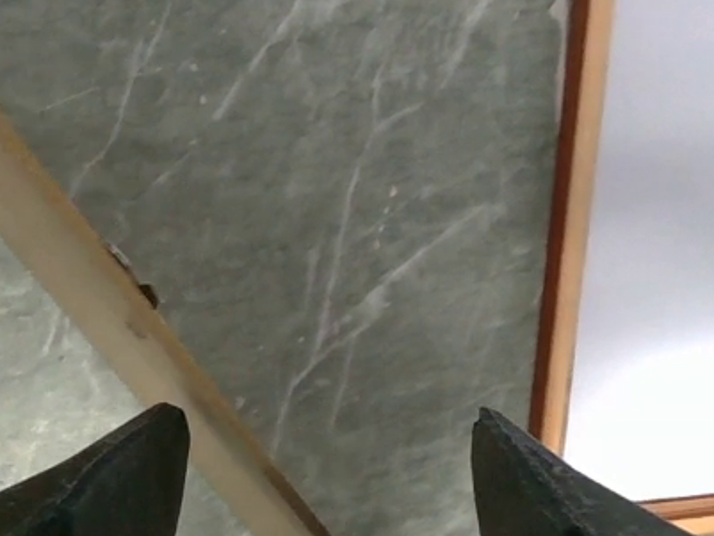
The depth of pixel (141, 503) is 0.119 meters.
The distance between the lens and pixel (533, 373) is 0.472 meters.
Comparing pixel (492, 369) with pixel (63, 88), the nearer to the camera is pixel (63, 88).
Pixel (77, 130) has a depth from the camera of 0.380 meters.
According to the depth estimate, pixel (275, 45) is 0.397 meters from the camera.
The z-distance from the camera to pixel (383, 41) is 0.411 meters.
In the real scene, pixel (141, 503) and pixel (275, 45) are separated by 0.315 meters, point to point.
